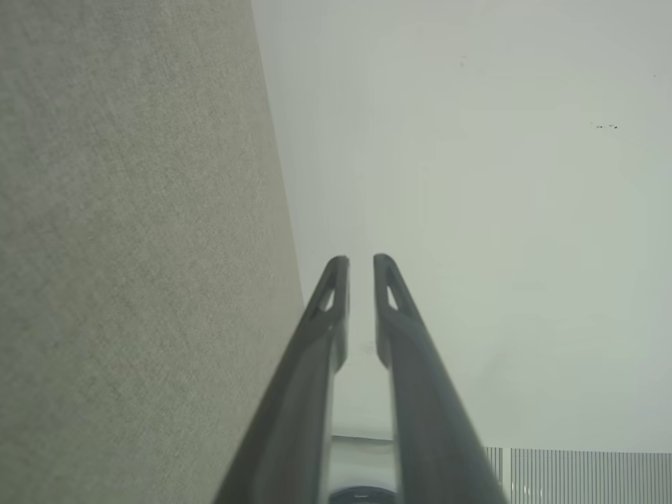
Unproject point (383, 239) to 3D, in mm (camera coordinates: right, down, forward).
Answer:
(98, -27, 709)

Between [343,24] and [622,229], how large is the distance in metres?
0.640

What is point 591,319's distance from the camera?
28.11 inches

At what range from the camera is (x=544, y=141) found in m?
0.541

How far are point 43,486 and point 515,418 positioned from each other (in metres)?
1.048

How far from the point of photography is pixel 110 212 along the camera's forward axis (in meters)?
0.171

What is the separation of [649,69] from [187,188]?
0.653 metres

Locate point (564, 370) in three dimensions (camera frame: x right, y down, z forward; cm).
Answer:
(57.1, 30.0, 80.1)

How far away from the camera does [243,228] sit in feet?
1.029

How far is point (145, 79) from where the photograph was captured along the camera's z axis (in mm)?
188

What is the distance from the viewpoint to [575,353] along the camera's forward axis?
30.30 inches

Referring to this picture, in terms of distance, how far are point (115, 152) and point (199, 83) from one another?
94 mm

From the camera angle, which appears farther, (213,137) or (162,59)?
(213,137)

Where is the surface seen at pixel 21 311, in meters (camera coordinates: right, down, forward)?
(-0.117, 0.022, 0.137)

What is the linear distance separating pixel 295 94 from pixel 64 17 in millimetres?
454

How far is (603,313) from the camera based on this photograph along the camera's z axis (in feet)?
2.306

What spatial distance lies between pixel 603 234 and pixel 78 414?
31.55 inches

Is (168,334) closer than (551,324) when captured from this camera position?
Yes

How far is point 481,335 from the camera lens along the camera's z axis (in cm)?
84.3

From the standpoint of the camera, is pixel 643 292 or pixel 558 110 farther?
pixel 643 292

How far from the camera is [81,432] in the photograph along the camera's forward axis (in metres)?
0.164

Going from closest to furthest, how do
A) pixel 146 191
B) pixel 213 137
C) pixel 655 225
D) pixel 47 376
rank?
pixel 47 376 → pixel 146 191 → pixel 213 137 → pixel 655 225

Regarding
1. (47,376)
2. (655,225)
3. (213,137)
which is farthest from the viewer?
(655,225)
